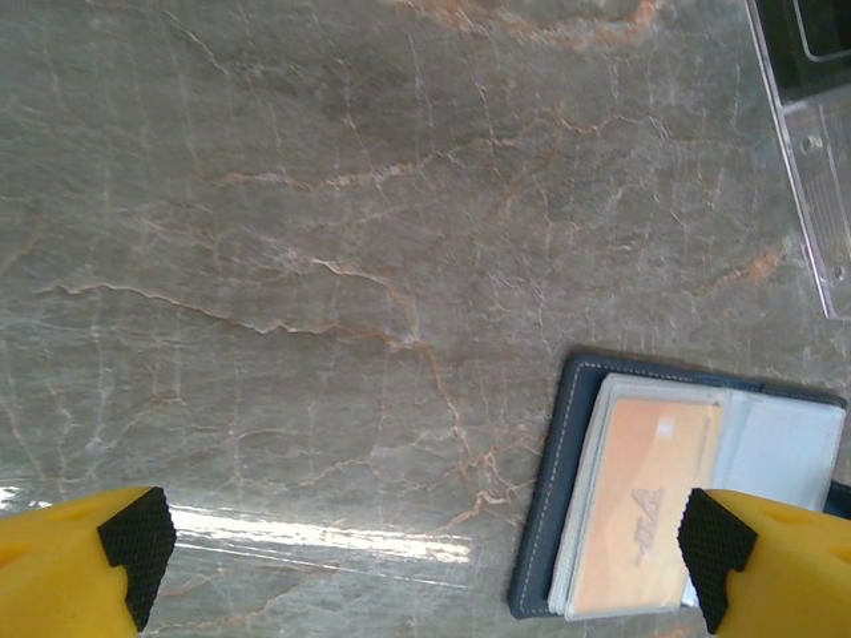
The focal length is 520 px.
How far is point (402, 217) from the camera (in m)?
0.162
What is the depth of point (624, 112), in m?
0.183
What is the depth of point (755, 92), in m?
0.201
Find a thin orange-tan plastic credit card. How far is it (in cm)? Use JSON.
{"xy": [660, 445], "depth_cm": 20.1}
